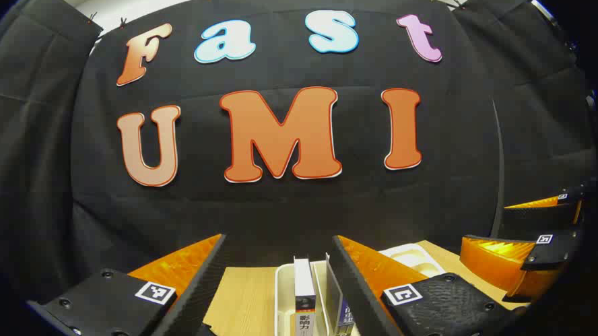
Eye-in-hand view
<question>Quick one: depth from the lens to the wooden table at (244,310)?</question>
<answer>The wooden table at (244,310) sits about 18.5 inches away.</answer>
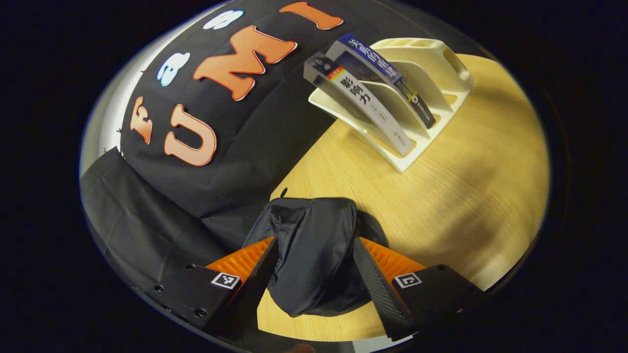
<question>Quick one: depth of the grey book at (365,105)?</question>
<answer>The grey book at (365,105) sits about 7.9 inches away.</answer>
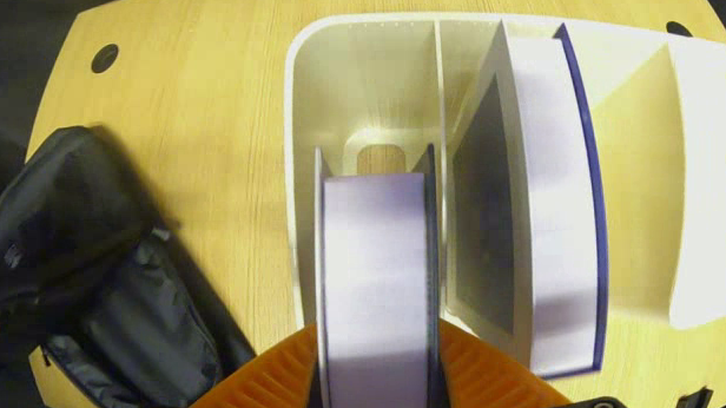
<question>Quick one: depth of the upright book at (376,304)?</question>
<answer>The upright book at (376,304) sits about 4.5 inches away.</answer>
